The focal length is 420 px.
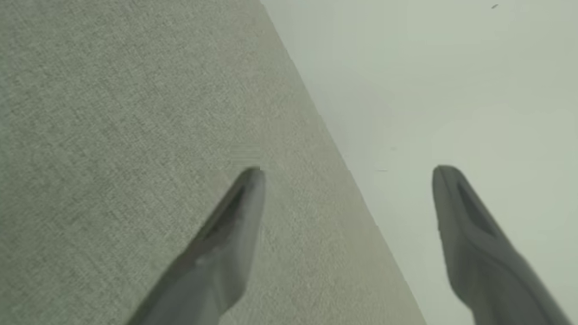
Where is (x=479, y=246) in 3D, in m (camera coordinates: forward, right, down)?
(0.080, 0.038, 0.017)

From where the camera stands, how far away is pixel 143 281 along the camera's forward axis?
19.5 centimetres

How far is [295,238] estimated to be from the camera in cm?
31.3

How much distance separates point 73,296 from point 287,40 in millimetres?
529

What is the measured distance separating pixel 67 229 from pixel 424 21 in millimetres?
547

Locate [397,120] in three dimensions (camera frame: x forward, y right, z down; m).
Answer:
(0.655, 0.174, -0.067)

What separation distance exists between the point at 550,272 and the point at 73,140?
805mm

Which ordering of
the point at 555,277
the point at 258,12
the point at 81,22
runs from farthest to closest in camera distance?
the point at 555,277
the point at 258,12
the point at 81,22

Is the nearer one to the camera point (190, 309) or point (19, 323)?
point (190, 309)

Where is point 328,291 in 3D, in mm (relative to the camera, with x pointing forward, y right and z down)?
(329, 32, 103)

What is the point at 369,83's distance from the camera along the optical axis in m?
0.639

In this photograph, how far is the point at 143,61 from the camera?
0.785 ft

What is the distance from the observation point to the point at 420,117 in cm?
64.6

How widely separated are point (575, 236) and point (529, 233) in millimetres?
81

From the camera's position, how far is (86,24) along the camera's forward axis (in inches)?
8.47

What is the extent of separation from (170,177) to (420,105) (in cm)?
49.8

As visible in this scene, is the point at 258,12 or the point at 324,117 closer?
the point at 258,12

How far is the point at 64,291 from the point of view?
0.550 ft

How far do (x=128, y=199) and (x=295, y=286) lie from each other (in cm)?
13.7

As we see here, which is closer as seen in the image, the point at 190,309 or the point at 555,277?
the point at 190,309

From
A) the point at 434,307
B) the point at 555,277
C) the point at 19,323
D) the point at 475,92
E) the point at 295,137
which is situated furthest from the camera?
the point at 434,307

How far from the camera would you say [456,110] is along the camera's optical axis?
627 mm

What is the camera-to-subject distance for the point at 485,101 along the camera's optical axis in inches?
24.08
